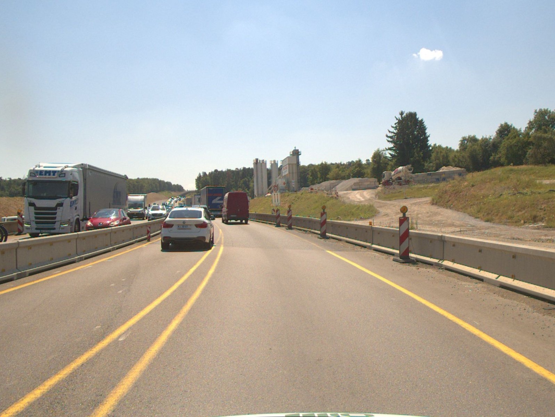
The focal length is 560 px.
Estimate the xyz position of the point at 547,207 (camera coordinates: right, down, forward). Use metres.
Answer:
(19.67, -0.03, 40.10)

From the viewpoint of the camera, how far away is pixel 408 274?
497 inches

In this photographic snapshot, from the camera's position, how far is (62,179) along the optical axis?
103ft

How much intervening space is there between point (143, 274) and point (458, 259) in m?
7.39

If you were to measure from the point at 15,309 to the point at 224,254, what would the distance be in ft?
32.3

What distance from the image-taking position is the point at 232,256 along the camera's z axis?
58.5 ft

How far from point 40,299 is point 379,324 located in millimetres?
6020

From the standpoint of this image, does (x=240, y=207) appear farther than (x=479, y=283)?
Yes

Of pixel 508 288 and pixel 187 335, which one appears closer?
pixel 187 335

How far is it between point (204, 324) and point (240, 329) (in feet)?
2.46

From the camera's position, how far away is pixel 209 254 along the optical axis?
61.1 feet

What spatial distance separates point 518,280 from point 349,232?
13347mm

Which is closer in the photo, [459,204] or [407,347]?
[407,347]

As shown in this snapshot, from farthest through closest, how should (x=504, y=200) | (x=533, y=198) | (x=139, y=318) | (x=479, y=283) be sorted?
(x=504, y=200) > (x=533, y=198) > (x=479, y=283) > (x=139, y=318)

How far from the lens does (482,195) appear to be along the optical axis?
169ft

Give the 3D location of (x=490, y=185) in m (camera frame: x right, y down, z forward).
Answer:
(20.79, -2.17, 53.83)

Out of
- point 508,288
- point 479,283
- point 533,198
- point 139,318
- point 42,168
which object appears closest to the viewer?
point 139,318

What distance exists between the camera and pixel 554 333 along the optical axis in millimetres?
6548

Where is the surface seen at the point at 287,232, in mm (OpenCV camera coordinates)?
(573, 1323, 32417)

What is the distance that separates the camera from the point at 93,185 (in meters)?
35.2

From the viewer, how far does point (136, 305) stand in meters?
9.07

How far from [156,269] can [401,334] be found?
888cm

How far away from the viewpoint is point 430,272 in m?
12.8
